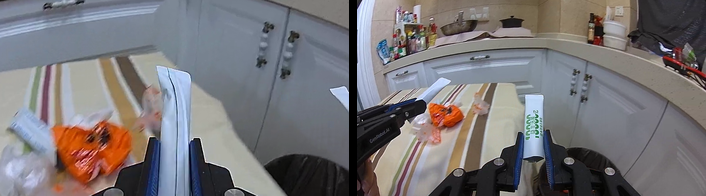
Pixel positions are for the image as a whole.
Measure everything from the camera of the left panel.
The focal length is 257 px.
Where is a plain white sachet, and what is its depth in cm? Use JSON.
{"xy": [173, 135], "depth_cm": 12.3}
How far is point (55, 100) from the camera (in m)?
0.355
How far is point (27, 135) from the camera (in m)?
0.252
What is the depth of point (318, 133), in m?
0.521
